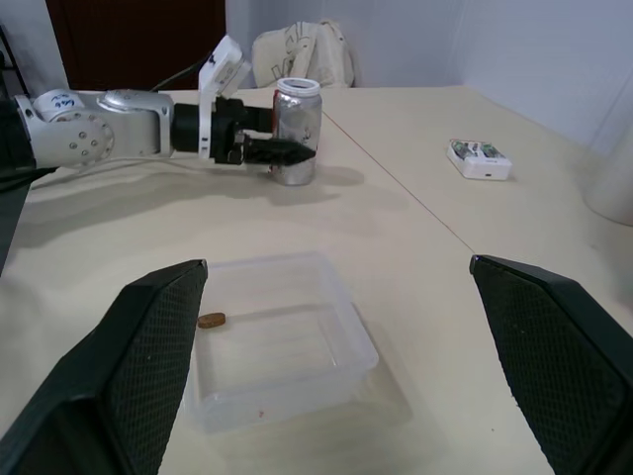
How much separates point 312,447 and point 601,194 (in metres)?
0.48

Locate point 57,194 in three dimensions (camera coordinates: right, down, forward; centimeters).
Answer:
(-25.8, -4.1, 40.0)

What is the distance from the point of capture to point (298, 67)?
129.1 centimetres

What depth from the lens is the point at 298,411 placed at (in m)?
0.24

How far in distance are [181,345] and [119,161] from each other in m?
0.44

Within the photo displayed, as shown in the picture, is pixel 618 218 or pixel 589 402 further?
pixel 618 218

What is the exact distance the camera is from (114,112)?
352mm

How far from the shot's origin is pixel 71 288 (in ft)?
1.00

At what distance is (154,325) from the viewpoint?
71 millimetres

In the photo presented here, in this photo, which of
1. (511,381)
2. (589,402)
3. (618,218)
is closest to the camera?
(589,402)

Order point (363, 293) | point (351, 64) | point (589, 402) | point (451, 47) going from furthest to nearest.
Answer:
point (351, 64) > point (451, 47) > point (363, 293) > point (589, 402)

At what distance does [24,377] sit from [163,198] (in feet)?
0.70

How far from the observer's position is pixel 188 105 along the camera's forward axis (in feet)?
1.27

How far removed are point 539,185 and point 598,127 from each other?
24.6cm

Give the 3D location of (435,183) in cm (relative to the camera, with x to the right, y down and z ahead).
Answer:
(16.5, -6.6, 50.1)

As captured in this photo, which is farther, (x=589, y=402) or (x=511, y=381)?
(x=511, y=381)

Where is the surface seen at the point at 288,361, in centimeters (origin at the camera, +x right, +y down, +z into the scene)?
(-1.3, 8.7, 26.7)

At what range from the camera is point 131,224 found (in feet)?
1.23

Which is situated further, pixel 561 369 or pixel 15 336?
pixel 15 336

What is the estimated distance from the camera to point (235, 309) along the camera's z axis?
0.30m

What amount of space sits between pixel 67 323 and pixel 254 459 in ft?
0.55

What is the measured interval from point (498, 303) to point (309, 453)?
177 mm

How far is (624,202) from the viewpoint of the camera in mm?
458
